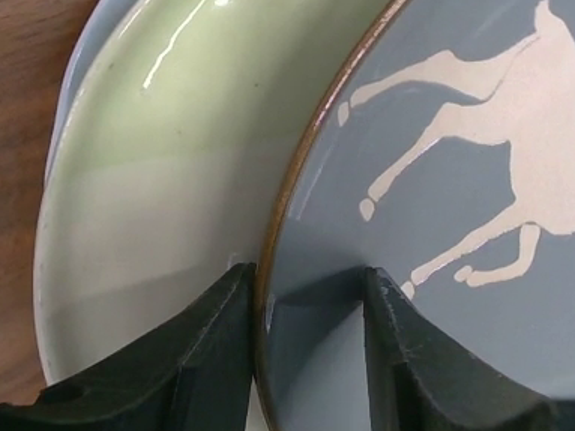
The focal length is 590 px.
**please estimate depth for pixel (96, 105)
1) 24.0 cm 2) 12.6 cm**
2) 12.6 cm

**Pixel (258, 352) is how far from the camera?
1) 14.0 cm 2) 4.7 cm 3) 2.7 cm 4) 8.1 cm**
1) 14.0 cm

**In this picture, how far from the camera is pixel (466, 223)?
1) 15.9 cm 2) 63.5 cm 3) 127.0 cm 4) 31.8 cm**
1) 15.9 cm

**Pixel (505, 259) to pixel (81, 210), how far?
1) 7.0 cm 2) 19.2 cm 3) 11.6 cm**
3) 11.6 cm

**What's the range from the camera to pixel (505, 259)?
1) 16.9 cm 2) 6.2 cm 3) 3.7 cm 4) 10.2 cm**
1) 16.9 cm

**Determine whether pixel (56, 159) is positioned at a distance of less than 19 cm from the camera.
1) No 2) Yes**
2) Yes

